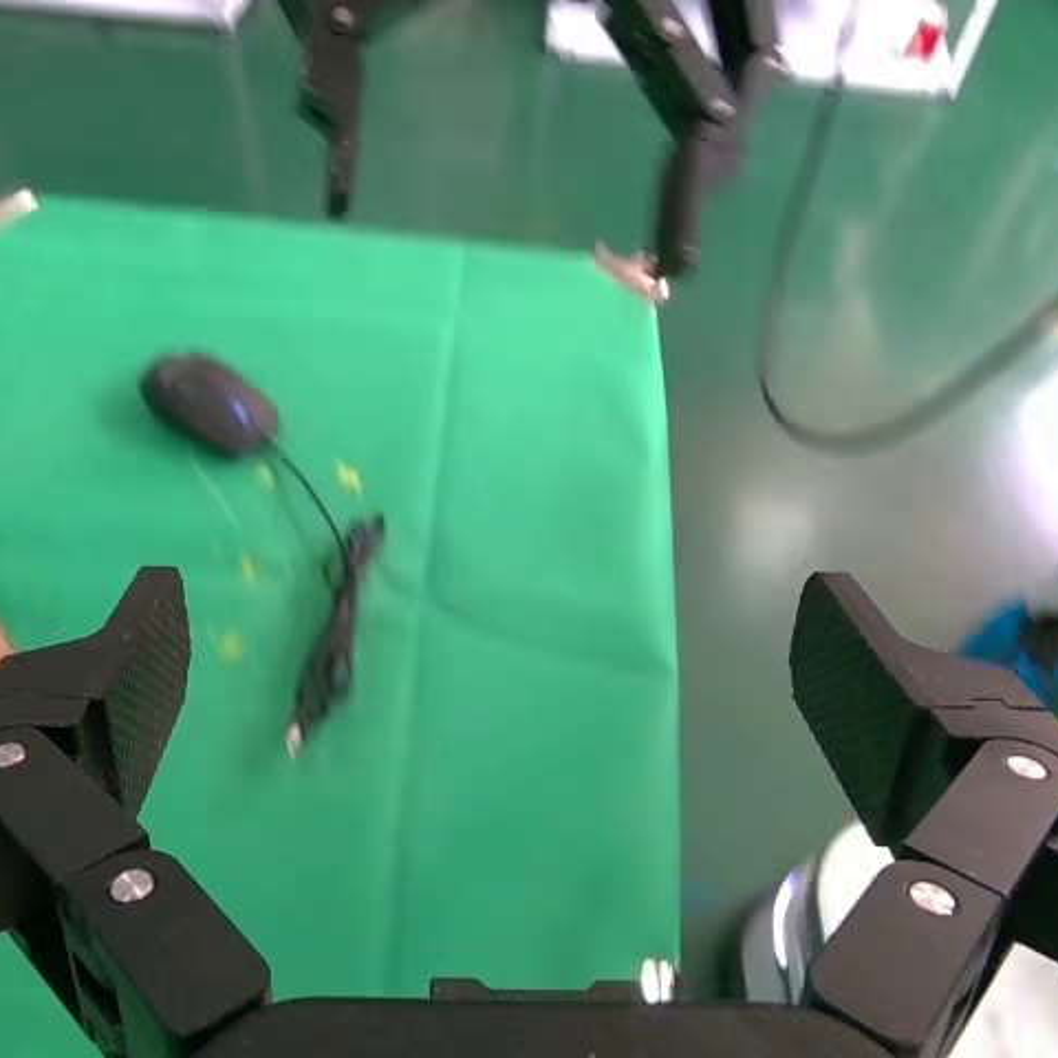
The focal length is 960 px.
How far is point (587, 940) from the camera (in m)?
0.477
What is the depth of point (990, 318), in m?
1.856
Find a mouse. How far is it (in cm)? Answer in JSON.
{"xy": [206, 402], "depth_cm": 64.1}
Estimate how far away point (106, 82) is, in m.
2.187
